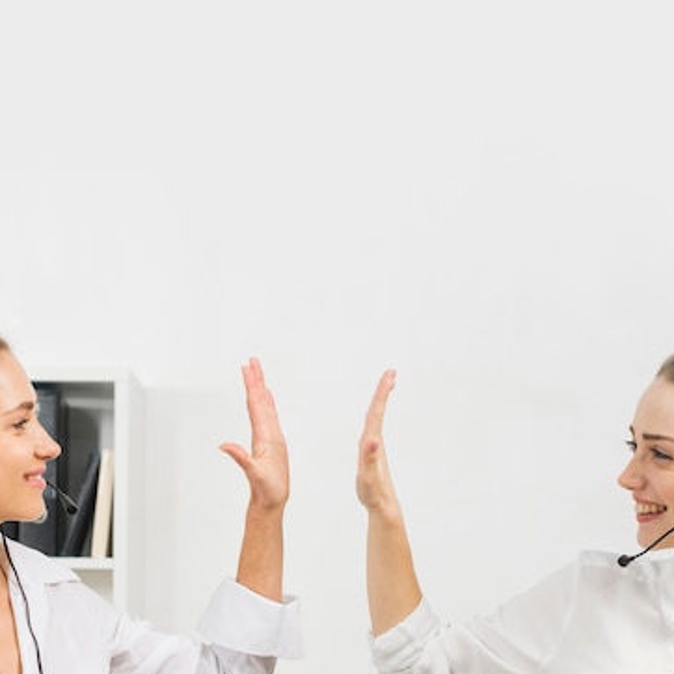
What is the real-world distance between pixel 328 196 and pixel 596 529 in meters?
1.07

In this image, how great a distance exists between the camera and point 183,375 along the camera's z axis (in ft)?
12.6

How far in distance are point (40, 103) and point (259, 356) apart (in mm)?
872

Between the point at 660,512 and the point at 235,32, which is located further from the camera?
the point at 235,32

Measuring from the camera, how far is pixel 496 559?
12.4 feet

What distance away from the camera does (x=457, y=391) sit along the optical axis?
3.81 m

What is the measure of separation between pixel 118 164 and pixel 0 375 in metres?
1.71

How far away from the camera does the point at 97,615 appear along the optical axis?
90.0 inches

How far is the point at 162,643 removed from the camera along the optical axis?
233cm

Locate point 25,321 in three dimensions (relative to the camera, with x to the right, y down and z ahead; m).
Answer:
(-0.79, -0.04, 3.85)

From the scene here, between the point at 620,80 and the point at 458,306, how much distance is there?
0.71 meters

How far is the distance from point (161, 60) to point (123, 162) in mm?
282

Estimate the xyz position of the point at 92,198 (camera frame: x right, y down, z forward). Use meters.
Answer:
(-0.63, -0.35, 3.89)

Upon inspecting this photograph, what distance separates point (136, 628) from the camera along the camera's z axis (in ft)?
7.69

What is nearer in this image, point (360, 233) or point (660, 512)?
point (660, 512)

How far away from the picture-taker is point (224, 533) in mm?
3789

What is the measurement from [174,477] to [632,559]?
1684mm

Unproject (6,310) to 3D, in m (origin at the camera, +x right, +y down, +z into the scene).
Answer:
(-0.84, -0.07, 3.85)

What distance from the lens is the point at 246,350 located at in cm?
383

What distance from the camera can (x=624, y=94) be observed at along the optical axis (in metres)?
3.87

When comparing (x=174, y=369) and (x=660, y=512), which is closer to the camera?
(x=660, y=512)
